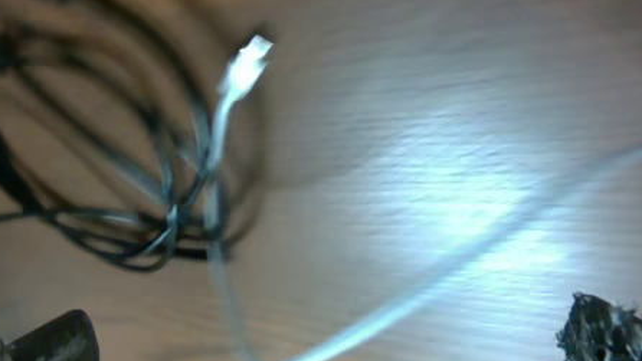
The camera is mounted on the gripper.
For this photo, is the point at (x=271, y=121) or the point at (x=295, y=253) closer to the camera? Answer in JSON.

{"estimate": "point at (x=271, y=121)"}

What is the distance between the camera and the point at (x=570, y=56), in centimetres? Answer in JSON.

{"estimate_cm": 13.5}

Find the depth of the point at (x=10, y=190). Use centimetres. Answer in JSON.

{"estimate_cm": 28.0}

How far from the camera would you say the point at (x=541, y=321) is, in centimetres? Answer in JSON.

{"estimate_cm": 18.5}

